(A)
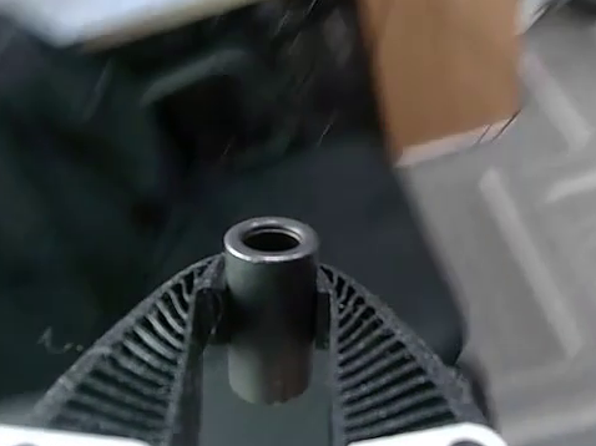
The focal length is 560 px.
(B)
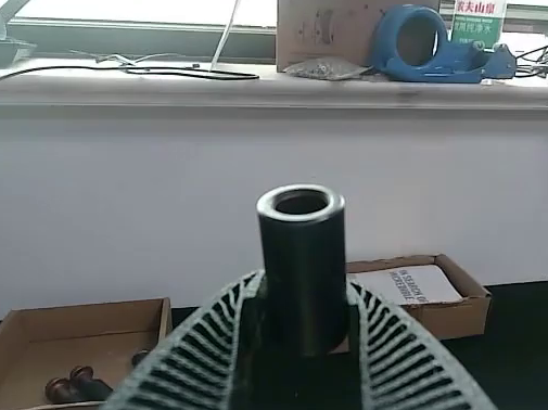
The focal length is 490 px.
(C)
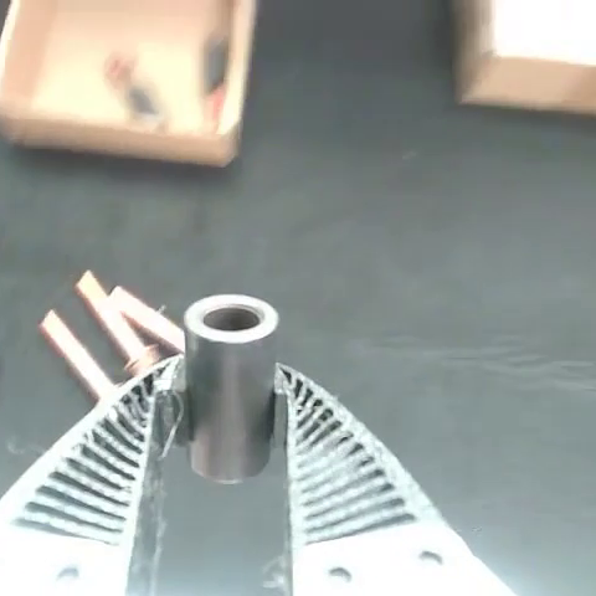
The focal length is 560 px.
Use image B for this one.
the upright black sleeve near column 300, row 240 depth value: 11 centimeters.
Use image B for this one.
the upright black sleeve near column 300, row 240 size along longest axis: 4 centimeters.
